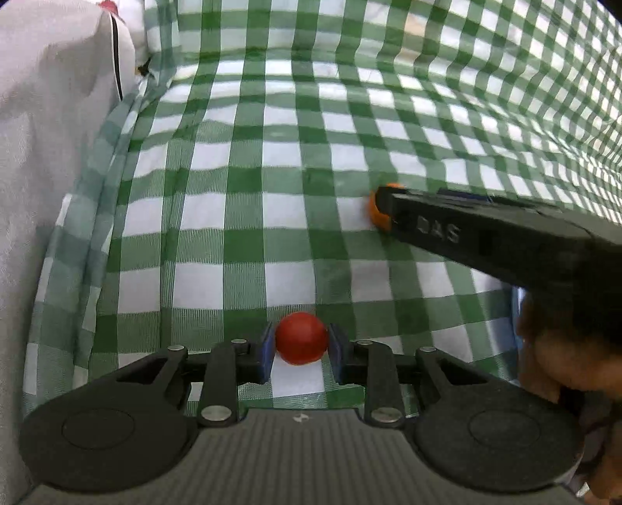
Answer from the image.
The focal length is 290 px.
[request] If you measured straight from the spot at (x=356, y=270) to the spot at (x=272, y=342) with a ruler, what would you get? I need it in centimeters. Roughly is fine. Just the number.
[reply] 10
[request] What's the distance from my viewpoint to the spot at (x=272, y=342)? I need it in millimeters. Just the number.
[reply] 132
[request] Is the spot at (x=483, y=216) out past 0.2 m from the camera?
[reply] no
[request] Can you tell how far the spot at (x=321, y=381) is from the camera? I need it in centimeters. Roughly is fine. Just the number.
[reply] 17
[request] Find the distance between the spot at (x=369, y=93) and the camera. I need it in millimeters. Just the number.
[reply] 312
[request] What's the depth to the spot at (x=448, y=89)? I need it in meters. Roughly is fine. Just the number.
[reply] 0.35
